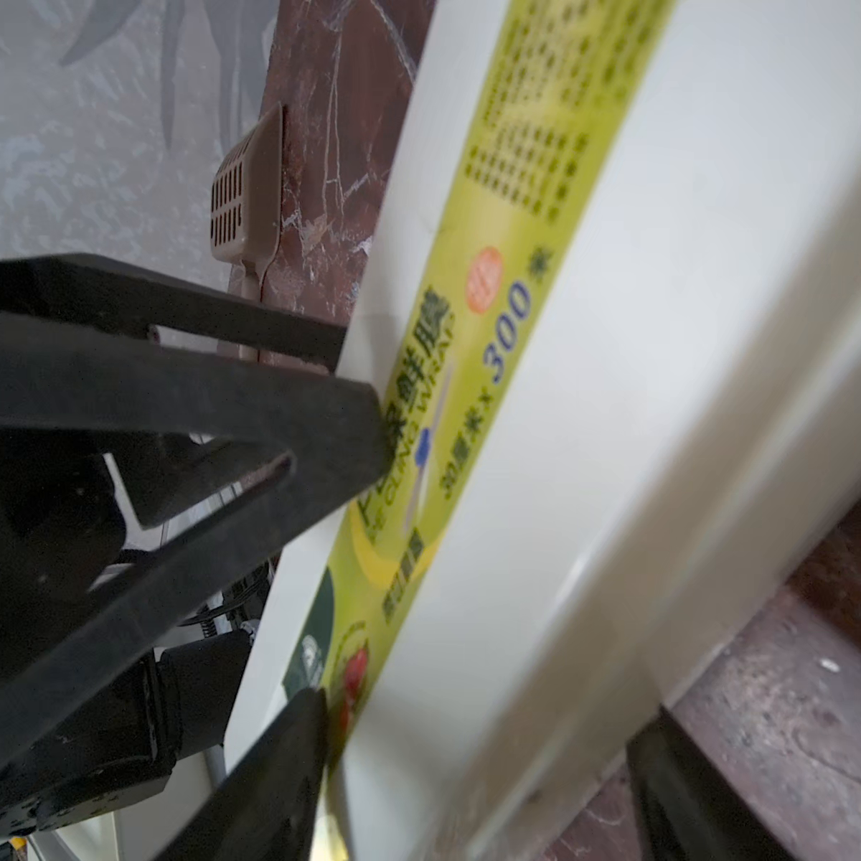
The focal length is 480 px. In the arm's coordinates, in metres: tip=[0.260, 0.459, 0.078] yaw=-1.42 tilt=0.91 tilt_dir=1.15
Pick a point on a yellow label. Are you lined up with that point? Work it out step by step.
Yellow label: pixel (575, 49)
Spot straight below the gripper: (473, 709)
Gap right in the picture ≈ 0.036 m
Gap up in the picture ≈ 0.092 m
Picture right, in the arm's axes = (cos(yaw), sin(yaw)) = (cos(-1.42), sin(-1.42)) = (0.150, -0.989)
Picture up, in the arm's axes = (-sin(yaw), cos(yaw)) = (0.989, 0.150)
Move = gap right · picture right + gap up · picture up = 0.036 · (0.150, -0.989) + 0.092 · (0.989, 0.150) = (0.096, -0.022) m
Goal = tip + move = (0.260, 0.459) + (0.096, -0.022) = (0.356, 0.437) m
Length of the move = √(0.096² + (-0.022)²) = 0.098 m
Lined up (within 0.02 m)? 0.098 ≥ 0.02, so no
